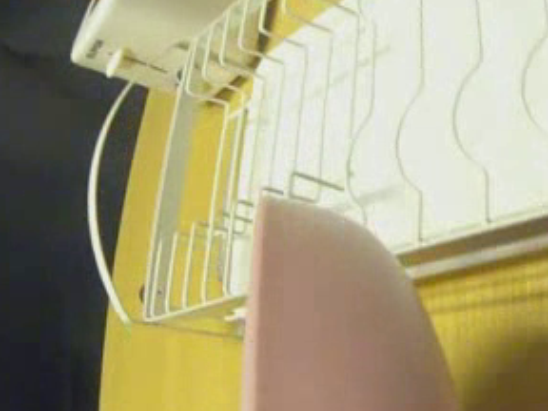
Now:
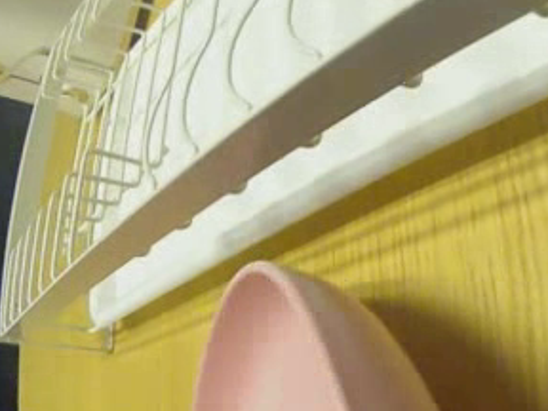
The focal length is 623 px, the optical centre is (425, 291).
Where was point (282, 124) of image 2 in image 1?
out of view
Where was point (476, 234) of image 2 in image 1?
out of view
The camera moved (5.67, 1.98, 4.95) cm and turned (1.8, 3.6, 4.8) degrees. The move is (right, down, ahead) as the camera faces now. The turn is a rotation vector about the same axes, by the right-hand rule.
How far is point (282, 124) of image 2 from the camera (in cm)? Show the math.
Match in image 1: out of view, so can't triangulate
Estimated depth ~ 12.7 cm
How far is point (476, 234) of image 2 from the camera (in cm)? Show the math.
Match in image 1: out of view, so can't triangulate
Estimated depth ~ 18.6 cm
